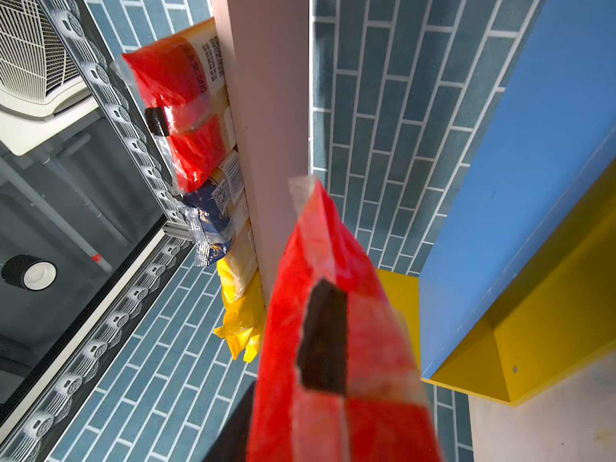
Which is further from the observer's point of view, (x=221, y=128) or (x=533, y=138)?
(x=533, y=138)

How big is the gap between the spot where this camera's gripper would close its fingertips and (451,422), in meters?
0.65

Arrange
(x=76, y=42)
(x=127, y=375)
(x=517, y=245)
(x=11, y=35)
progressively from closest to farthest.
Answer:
(x=517, y=245) < (x=76, y=42) < (x=127, y=375) < (x=11, y=35)

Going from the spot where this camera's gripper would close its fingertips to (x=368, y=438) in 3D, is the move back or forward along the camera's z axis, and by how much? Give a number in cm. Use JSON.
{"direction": "back", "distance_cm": 2.8}

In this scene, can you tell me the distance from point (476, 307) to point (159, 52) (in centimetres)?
35.2

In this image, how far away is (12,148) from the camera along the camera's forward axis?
134.1cm

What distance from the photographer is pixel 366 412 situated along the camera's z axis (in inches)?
2.70

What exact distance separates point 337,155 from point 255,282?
32.7 centimetres

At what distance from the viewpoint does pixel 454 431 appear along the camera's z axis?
0.54 meters

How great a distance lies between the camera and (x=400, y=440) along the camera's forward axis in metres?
0.06

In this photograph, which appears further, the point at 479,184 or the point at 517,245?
the point at 479,184

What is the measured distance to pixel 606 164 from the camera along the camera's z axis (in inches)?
6.80

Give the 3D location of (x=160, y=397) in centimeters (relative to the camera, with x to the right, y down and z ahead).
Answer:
(-33.8, 35.8, 59.1)

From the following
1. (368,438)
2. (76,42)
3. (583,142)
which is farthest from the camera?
(76,42)

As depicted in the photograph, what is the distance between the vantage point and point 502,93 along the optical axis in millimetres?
400

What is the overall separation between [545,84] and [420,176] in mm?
288

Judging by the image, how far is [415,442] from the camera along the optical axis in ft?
0.21

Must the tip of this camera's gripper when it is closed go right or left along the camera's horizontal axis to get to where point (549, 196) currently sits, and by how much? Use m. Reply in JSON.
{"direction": "right", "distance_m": 0.193}

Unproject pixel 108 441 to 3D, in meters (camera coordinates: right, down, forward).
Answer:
(-0.422, 0.416, 0.542)

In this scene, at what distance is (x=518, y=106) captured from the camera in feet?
0.94

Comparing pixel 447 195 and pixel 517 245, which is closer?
pixel 517 245

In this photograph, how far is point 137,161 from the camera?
0.74m

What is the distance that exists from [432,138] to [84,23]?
66.5 centimetres

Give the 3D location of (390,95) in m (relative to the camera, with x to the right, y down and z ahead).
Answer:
(0.142, -0.214, 0.447)

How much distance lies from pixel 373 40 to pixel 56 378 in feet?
3.11

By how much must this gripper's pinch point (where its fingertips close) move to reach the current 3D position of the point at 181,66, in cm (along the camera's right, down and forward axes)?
(-8.0, -15.1, 7.7)

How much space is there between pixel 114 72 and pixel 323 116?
0.44 metres
